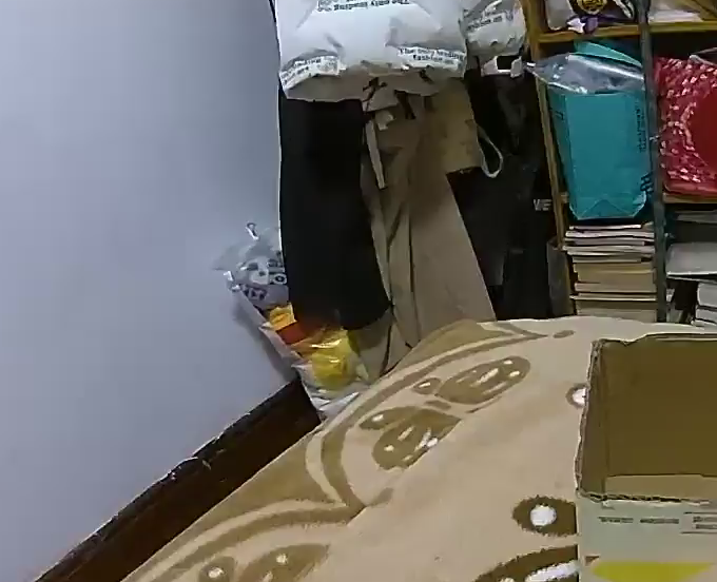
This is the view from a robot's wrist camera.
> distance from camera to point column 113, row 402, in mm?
Maybe 1188 mm.
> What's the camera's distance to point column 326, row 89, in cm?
Its depth is about 98.1 cm.
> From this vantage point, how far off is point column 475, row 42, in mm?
Estimated at 1063 mm.
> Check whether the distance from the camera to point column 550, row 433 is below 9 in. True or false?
False.
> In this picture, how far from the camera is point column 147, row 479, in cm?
Maybe 124.3 cm.
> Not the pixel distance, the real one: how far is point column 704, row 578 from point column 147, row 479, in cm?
Somewhere around 118.6 cm.
